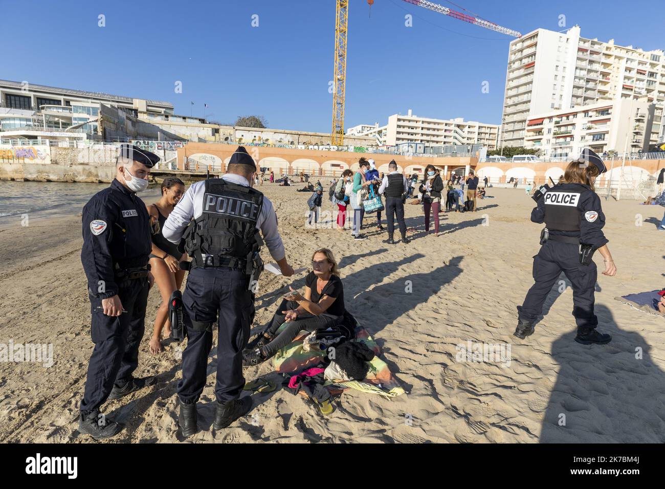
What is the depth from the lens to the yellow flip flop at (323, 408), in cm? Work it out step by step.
Opposite edges: (314, 406), (334, 406)
Actual size across the view ~ 16.6 cm
Apparent size = 334 - 314 = 20 px
Focal length ~ 320 px
Depth = focal length * actual size / apparent size = 320 * 16.6 / 20 = 265.6 cm
